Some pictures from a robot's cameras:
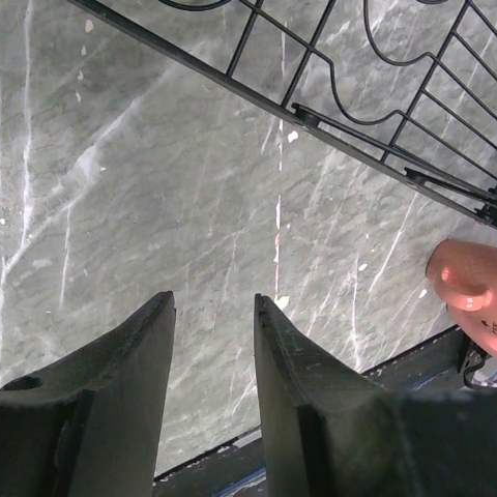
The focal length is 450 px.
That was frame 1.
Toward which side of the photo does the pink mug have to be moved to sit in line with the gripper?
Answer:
left
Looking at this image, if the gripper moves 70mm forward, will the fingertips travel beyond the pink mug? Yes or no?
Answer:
no
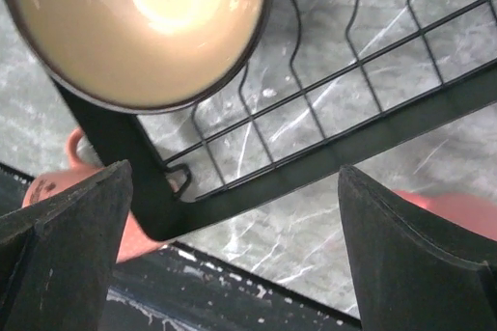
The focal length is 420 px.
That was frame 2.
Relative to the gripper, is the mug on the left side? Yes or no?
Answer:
yes
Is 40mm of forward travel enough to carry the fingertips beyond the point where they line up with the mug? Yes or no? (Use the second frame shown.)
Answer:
yes
